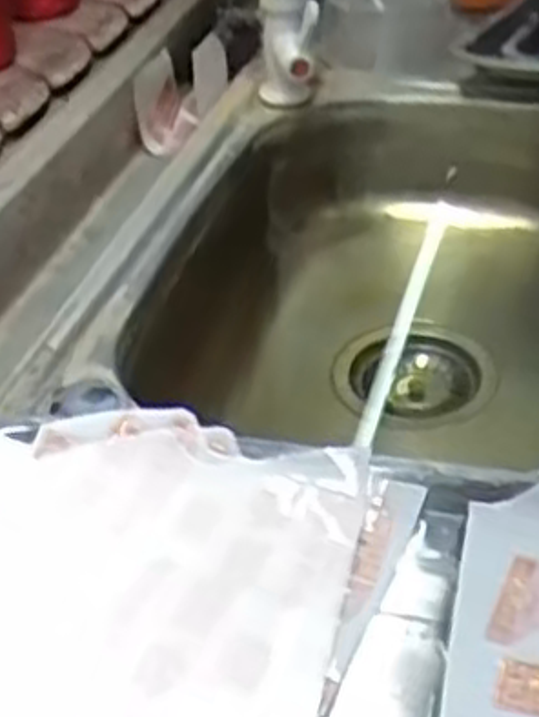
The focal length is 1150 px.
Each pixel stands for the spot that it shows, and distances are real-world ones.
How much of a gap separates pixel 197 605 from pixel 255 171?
44.2cm

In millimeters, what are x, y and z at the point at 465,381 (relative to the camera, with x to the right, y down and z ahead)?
(120, 14, 702)

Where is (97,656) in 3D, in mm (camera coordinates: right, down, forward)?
(-65, 113, 439)

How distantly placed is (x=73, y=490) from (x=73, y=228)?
300 millimetres

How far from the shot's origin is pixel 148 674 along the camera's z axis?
0.430 meters

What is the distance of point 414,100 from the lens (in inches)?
33.52

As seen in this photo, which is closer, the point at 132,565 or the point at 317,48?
the point at 132,565

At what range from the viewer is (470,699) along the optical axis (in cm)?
41.6

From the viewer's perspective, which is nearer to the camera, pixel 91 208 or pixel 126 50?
pixel 91 208

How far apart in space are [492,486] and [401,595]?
0.064 metres

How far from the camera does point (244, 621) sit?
44.4 cm

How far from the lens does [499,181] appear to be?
876 mm

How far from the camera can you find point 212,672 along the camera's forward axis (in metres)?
0.429

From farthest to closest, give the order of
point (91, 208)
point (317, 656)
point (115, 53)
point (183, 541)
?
point (115, 53) > point (91, 208) > point (183, 541) > point (317, 656)

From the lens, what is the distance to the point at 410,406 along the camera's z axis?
0.709 meters

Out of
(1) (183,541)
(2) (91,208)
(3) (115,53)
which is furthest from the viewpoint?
(3) (115,53)

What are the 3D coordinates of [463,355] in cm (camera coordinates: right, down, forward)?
(12.0, -0.2, 70.9)

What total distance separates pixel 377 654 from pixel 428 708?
0.030m

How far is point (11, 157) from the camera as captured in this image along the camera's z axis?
29.45 inches

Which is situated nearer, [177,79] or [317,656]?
[317,656]

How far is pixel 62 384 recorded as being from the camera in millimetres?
595

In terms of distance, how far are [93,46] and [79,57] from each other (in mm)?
22

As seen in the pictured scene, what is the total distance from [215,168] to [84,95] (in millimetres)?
112
